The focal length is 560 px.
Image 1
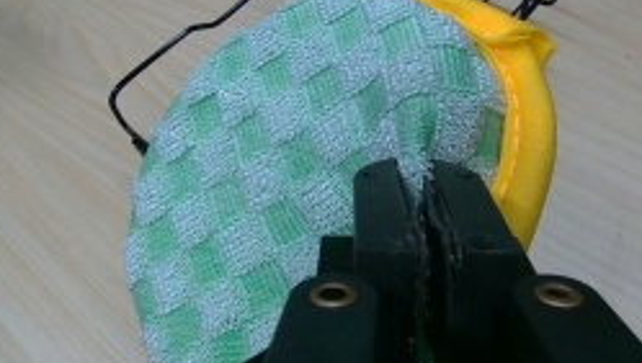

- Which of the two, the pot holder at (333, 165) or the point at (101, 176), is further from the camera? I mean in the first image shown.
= point at (101, 176)
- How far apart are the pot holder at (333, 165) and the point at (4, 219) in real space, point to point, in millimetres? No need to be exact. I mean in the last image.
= 277
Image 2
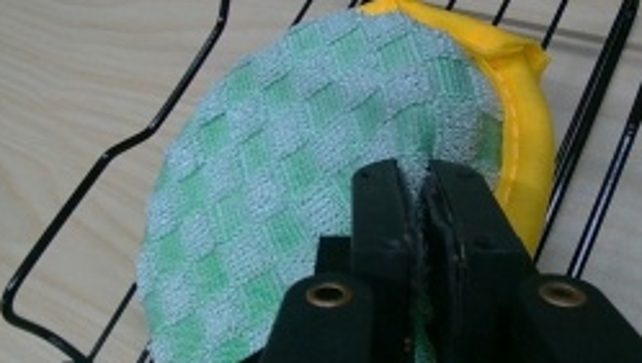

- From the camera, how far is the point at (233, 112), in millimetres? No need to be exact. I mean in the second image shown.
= 160
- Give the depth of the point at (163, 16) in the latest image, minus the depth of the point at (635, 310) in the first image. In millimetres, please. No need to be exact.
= 58
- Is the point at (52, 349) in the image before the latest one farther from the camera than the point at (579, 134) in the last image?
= yes
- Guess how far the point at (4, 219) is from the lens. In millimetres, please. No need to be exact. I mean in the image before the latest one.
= 334
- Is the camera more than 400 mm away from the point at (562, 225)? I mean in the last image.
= no
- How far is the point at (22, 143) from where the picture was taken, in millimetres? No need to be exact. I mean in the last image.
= 295
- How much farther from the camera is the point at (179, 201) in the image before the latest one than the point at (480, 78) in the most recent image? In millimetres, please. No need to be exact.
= 30
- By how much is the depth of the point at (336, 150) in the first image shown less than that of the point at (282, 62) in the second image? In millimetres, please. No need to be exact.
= 27
